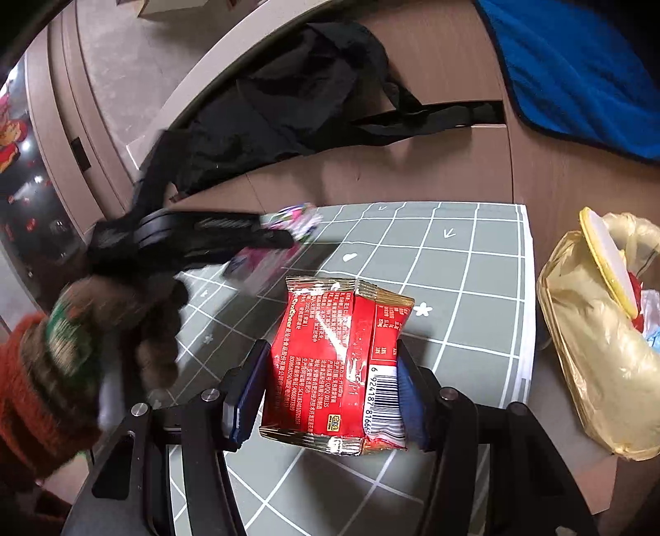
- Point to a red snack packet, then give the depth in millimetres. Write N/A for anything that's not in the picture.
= (336,363), 105 mm
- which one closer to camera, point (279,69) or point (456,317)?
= point (456,317)
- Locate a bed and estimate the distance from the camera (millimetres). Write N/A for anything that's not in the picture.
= N/A
